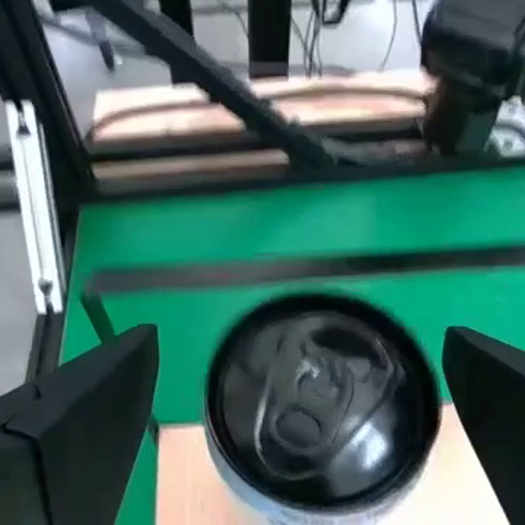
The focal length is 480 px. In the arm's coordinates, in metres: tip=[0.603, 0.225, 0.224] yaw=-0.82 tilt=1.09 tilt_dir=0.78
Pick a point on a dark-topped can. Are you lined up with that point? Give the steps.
Dark-topped can: pixel (320, 394)
Going straight down, the gripper lands at: (300, 366)
Error right in the image ~ 0.004 m
Error up in the image ~ -0.007 m
Image right, in the arm's axes = (cos(yaw), sin(yaw)) = (cos(-0.82), sin(-0.82)) = (0.682, -0.731)
Image up, in the arm's axes = (-sin(yaw), cos(yaw)) = (0.731, 0.682)
Move = error right * image right + error up * image up = 0.004 * (0.682, -0.731) + (-0.007) * (0.731, 0.682) = (-0.002, -0.008) m
New position = tip + move = (0.603, 0.225) + (-0.002, -0.008) = (0.601, 0.217) m
Distance to move = sqrt((-0.002)**2 + (-0.008)**2) = 0.008 m
Lined up (within 0.02 m)? 0.008 < 0.02, so yes
